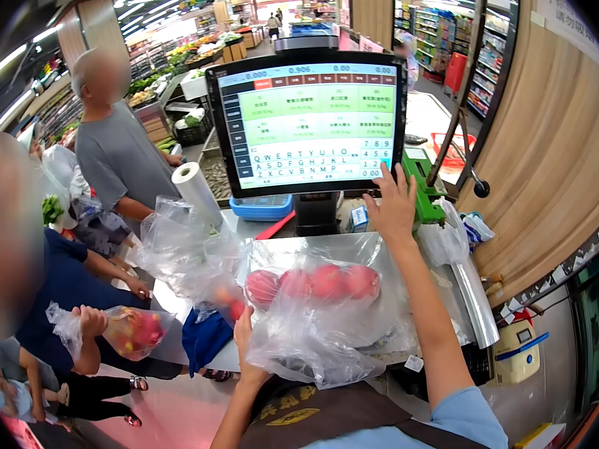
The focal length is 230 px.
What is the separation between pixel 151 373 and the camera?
2.238 feet

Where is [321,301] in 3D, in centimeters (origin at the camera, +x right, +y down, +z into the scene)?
(3.6, 12.4, 35.5)

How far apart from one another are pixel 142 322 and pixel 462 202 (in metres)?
1.097

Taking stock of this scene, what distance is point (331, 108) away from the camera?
0.360 meters

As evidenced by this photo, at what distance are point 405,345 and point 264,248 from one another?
0.425m

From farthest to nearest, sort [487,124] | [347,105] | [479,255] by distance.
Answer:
[479,255], [487,124], [347,105]

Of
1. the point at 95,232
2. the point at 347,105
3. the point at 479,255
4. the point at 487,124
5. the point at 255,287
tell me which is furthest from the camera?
the point at 95,232

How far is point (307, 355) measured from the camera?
0.281 m

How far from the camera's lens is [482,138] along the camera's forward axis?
534 mm

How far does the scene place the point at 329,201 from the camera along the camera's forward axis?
58.9 centimetres

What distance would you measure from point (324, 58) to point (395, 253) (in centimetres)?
35.5

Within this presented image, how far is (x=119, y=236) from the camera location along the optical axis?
1.397 meters

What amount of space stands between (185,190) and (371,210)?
568 millimetres

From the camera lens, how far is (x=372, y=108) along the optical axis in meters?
0.354

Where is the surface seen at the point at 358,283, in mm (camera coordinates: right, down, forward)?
(115, 115, 425)

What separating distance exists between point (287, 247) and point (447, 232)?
522 mm

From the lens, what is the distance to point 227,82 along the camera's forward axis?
322 mm

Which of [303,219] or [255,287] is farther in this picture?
[303,219]

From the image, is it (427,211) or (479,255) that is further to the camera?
(479,255)

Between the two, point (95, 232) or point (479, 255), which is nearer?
point (479, 255)

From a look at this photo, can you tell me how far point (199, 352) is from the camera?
1.744 feet

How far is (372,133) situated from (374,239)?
0.938 ft

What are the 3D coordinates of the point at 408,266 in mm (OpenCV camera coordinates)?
(195, 74, 372)
